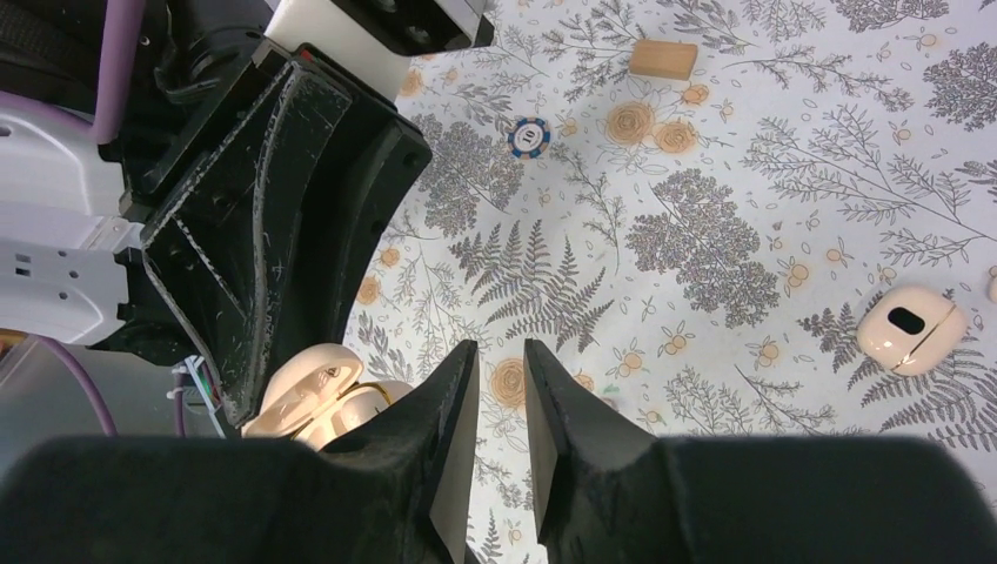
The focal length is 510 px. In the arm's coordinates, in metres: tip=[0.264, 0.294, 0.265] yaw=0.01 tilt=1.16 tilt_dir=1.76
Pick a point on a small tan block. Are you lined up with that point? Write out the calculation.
Small tan block: at (663, 58)
Where the gripper would land if lowered straight down: (635, 390)
Error right in the image ≈ 0.044 m
Error up in the image ≈ 0.269 m
Image right, in the arm's axes = (cos(yaw), sin(yaw)) = (cos(0.01), sin(0.01)) = (1.000, 0.010)
Image up, in the arm's axes = (-sin(yaw), cos(yaw)) = (-0.010, 1.000)
Move = error right * image right + error up * image up = 0.044 * (1.000, 0.010) + 0.269 * (-0.010, 1.000) = (0.041, 0.269) m
Goal = tip + move = (0.264, 0.294) + (0.041, 0.269) = (0.305, 0.563) m
Length of the move = sqrt(0.041^2 + 0.269^2) = 0.272 m
Lined up (within 0.02 m)? 0.272 >= 0.02, so no
